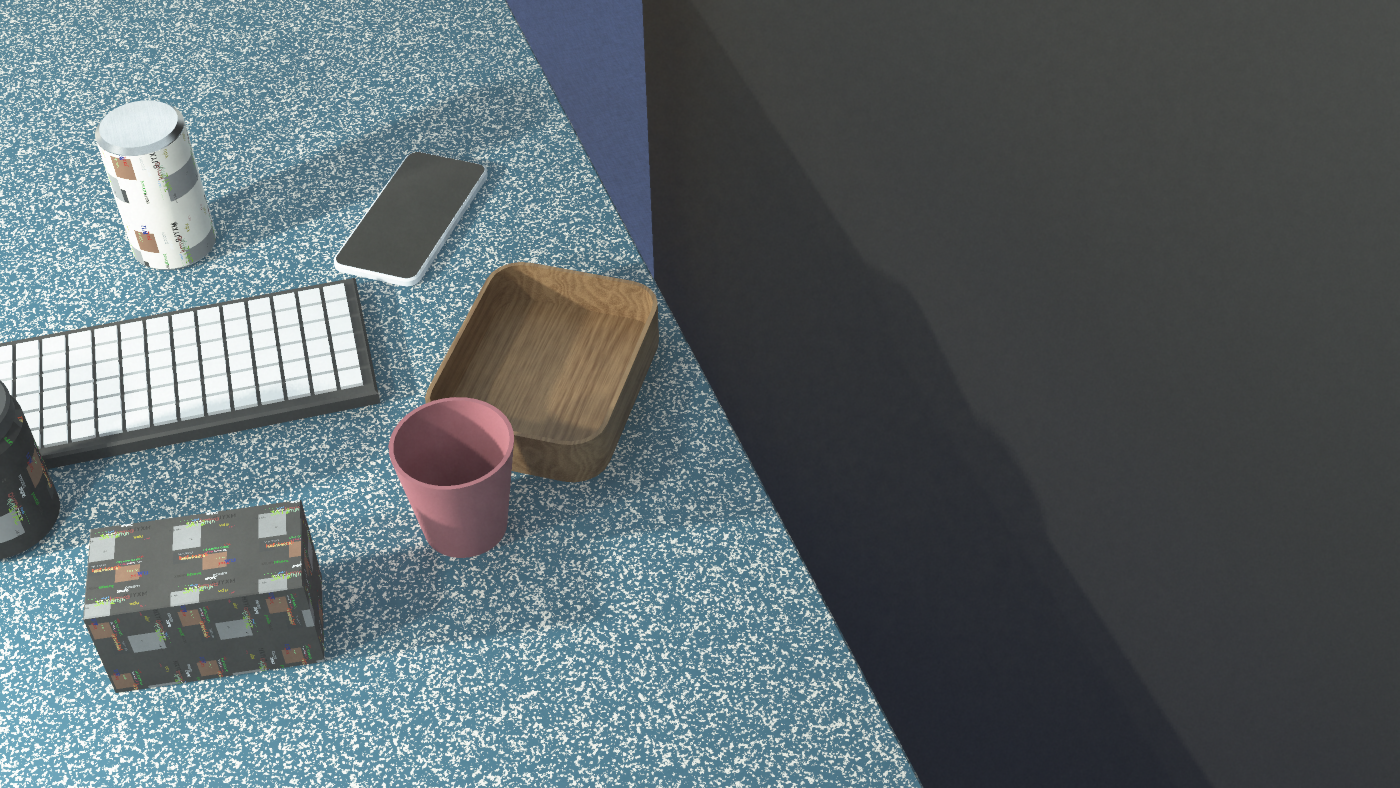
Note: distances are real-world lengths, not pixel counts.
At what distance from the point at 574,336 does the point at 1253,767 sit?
56.9 centimetres

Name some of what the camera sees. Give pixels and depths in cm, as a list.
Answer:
- can (156,184): 132.0 cm
- phone (411,219): 141.2 cm

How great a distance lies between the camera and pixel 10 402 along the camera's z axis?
3.713 feet

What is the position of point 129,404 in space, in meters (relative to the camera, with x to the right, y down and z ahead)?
(-0.410, 0.008, 1.260)

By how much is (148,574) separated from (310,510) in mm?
157

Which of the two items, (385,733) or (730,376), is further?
(730,376)

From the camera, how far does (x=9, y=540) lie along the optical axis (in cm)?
116.8

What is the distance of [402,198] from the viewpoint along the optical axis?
4.692 feet

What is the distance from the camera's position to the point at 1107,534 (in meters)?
1.19

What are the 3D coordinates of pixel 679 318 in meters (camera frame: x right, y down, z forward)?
(-0.026, -0.094, 2.188)

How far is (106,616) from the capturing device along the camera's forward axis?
3.453 ft

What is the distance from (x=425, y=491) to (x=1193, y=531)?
1.575 ft

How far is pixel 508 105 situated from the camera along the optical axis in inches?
60.21

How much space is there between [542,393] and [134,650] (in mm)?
347

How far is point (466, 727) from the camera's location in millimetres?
1086

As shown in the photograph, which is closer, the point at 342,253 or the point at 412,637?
the point at 412,637

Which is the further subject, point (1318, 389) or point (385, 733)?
point (385, 733)

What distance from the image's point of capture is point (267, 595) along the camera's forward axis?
106.5cm
